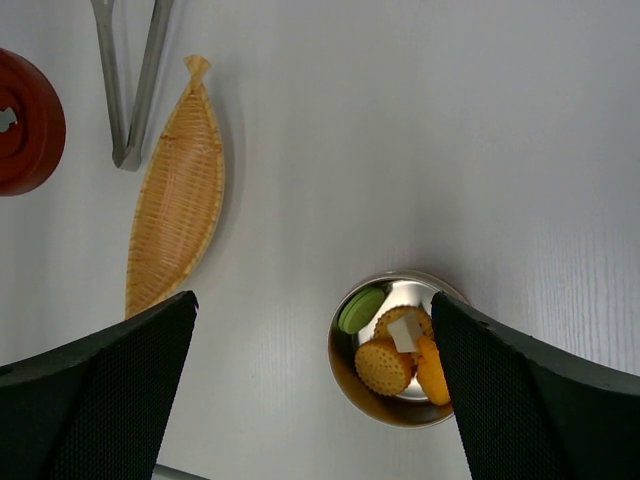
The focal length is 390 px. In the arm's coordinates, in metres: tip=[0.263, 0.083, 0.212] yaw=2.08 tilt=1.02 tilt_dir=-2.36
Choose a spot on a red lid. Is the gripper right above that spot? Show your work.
Red lid: at (32, 144)
Where the gripper would land: (407, 287)
Gap right in the image ≈ -0.254 m
Gap up in the image ≈ 0.109 m
Image right, in the arm's axes = (cos(yaw), sin(yaw)) = (cos(2.08), sin(2.08)) = (-0.487, 0.873)
Image up, in the arm's axes = (-sin(yaw), cos(yaw)) = (-0.873, -0.487)
Move = gap right * image right + gap up * image up = -0.254 * (-0.487, 0.873) + 0.109 * (-0.873, -0.487) = (0.029, -0.275) m
Target = tip + move = (0.263, 0.083) + (0.029, -0.275) = (0.292, -0.192) m
Length of the move = sqrt(0.029^2 + (-0.275)^2) = 0.277 m
Lined up (within 0.02 m)? 0.277 >= 0.02, so no
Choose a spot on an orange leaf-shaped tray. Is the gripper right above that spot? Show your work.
Orange leaf-shaped tray: at (183, 187)
Where the gripper would land: (407, 287)
Gap right in the image ≈ -0.239 m
Gap up in the image ≈ 0.106 m
Image right, in the arm's axes = (cos(yaw), sin(yaw)) = (cos(2.08), sin(2.08)) = (-0.487, 0.873)
Image up, in the arm's axes = (-sin(yaw), cos(yaw)) = (-0.873, -0.487)
Move = gap right * image right + gap up * image up = -0.239 * (-0.487, 0.873) + 0.106 * (-0.873, -0.487) = (0.024, -0.260) m
Target = tip + move = (0.263, 0.083) + (0.024, -0.260) = (0.287, -0.177) m
Length of the move = sqrt(0.024^2 + (-0.260)^2) = 0.261 m
Lined up (within 0.02 m)? 0.261 >= 0.02, so no
